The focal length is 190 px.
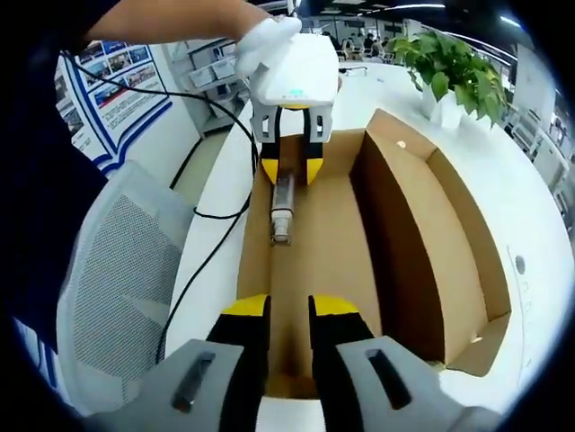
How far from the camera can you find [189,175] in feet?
5.946

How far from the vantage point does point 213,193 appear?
0.344 metres

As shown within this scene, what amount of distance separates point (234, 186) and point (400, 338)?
0.347 m

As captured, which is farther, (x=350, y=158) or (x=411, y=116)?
(x=411, y=116)

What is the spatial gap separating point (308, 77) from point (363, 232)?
19.5 cm

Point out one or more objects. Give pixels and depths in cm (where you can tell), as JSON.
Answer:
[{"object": "shoe box", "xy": [421, 225], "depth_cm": 13.7}, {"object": "potted plant", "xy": [454, 72]}, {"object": "mesh chair", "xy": [117, 278]}, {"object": "tabletop", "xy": [548, 225]}, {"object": "slim silvery tube", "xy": [282, 205], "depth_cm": 25.3}]

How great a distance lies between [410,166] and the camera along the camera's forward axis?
215mm

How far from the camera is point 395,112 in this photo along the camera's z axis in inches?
17.64

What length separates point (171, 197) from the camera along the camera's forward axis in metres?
0.296

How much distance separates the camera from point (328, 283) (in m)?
0.205

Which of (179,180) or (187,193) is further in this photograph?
(179,180)

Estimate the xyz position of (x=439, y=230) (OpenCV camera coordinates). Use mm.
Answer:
(154, 18, 147)

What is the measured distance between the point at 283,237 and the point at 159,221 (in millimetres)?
219

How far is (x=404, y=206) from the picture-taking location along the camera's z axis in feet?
0.515

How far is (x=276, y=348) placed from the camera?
0.167 metres

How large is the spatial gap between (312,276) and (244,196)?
182 mm

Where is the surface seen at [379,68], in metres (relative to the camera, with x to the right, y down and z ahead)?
(0.632, -0.993, 0.911)

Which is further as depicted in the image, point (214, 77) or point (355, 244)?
point (214, 77)
